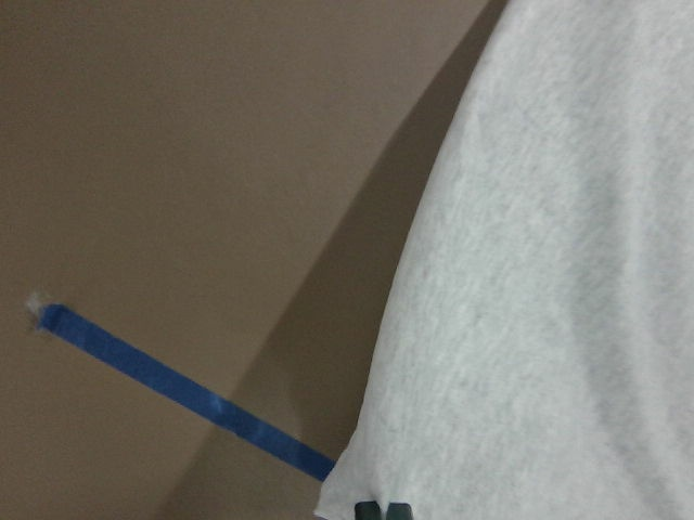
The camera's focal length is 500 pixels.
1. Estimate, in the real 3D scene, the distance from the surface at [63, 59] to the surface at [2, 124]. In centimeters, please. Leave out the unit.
2.9
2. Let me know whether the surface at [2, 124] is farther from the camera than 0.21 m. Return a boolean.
false
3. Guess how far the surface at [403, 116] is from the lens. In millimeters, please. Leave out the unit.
198
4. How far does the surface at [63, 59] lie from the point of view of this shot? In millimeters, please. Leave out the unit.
164
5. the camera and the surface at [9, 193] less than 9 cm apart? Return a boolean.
false
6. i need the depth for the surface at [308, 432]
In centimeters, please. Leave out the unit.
20.1
